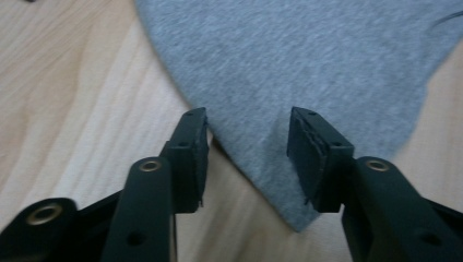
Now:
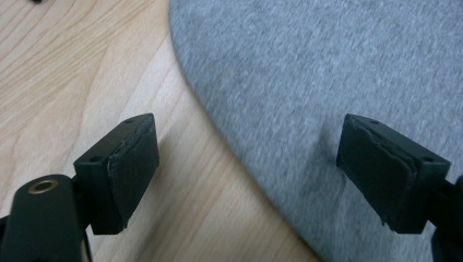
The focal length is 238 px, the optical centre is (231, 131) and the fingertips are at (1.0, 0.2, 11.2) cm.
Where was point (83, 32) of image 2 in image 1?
[71, 16]
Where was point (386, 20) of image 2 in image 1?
out of view
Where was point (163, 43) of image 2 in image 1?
[136, 17]
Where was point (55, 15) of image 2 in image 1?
[47, 8]
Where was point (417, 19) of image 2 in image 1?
out of view
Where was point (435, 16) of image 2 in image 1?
out of view
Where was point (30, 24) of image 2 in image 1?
[28, 17]
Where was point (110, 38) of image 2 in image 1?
[94, 18]
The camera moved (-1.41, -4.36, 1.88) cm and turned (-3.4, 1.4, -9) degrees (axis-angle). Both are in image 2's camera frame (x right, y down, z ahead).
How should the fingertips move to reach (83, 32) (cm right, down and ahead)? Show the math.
In image 1: (71, 16)
Lens distortion: small
Without the rotation = (71, 16) rotated by (3.4, -1.4, 9) degrees = (79, -30)
Disparity in y = -30 - 32 = -62 px
Pixels from centre = -30 - 131 = -161 px
Depth = (focal length * move down - pixels from centre * move ahead) / disparity = (238 * (-4.36) - (-161) * 1.88) / (-62) = (-1037.68 - (-302.68)) / (-62) = -735 / (-62) = 11.9 cm
Right of the camera = (x - centre x) * depth / focal length = (83 - 231) * 11.9 / 238 = -7.4 cm
Down from the camera = (y - centre y) * depth / focal length = (32 - 131) * 11.9 / 238 = -5.0 cm
From the fingertips = (right, down, depth) - fingertips = (-7.4, -5.0, 11.9) - (1.0, 0.2, 11.2) = (-8.4, -5.2, 0.7) cm
Between the fingers? no
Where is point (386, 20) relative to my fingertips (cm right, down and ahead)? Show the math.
In image 1: out of view, so can't triangulate
Estimated depth: about 13.2 cm
Right of the camera = (x - centre x) * depth / focal length = (386 - 231) * 13.2 / 238 = 8.6 cm
Down from the camera = (y - centre y) * depth / focal length = (20 - 131) * 13.2 / 238 = -6.2 cm
From the fingertips = (right, down, depth) - fingertips = (8.6, -6.2, 13.2) - (1.0, 0.2, 11.2) = (7.6, -6.4, 2.0) cm
Between the fingers? no
